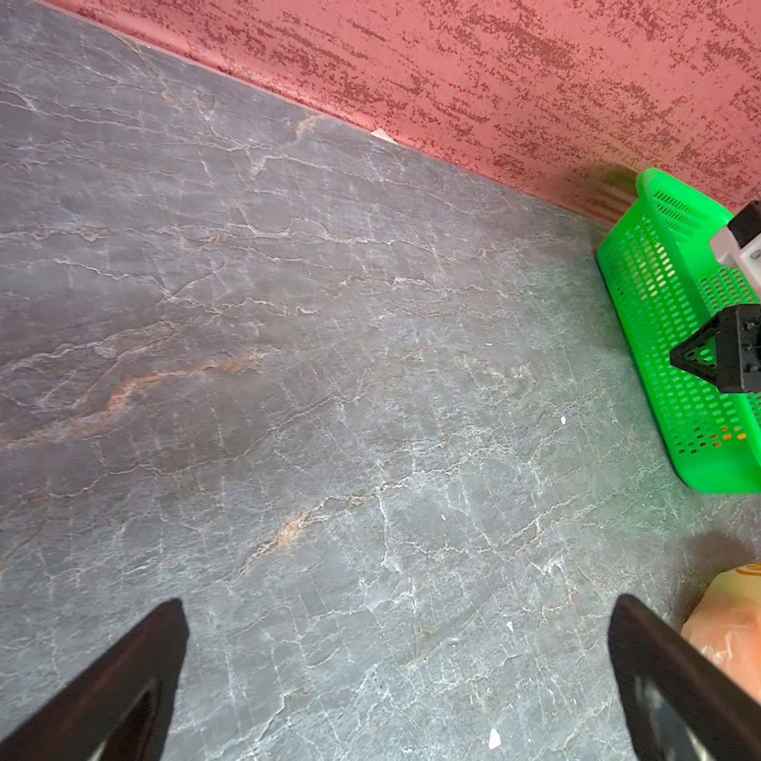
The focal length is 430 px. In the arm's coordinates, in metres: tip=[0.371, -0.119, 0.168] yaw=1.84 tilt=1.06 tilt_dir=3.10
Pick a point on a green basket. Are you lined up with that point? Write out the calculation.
Green basket: pixel (746, 442)
Spot straight below the gripper: (241, 632)
Error right in the image ≈ 0.410 m
Error up in the image ≈ 0.140 m
Image right, in the arm's axes = (cos(yaw), sin(yaw)) = (cos(1.84), sin(1.84)) = (-0.266, 0.964)
Image up, in the arm's axes = (-sin(yaw), cos(yaw)) = (-0.964, -0.266)
Move = error right × image right + error up × image up = 0.410 × (-0.266, 0.964) + 0.140 × (-0.964, -0.266) = (-0.244, 0.358) m
Goal = tip + move = (0.371, -0.119) + (-0.244, 0.358) = (0.127, 0.239) m
Length of the move = √((-0.244)² + 0.358²) = 0.433 m
Lined up (within 0.02 m)? 0.433 ≥ 0.02, so no
